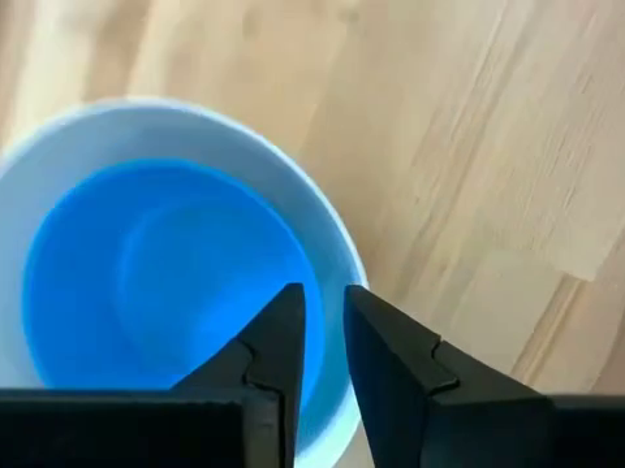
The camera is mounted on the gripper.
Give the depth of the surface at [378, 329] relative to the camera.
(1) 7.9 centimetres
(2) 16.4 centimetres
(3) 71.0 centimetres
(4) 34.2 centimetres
(1)
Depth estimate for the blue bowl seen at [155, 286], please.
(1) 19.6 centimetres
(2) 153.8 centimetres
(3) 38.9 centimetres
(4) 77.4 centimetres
(1)
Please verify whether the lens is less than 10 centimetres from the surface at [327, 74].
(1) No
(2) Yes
(1)
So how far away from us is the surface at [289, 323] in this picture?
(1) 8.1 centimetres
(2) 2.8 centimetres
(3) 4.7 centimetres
(1)
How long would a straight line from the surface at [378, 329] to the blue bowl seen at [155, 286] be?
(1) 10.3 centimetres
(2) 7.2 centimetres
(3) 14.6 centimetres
(3)
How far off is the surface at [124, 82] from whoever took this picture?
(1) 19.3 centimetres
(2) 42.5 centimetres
(1)
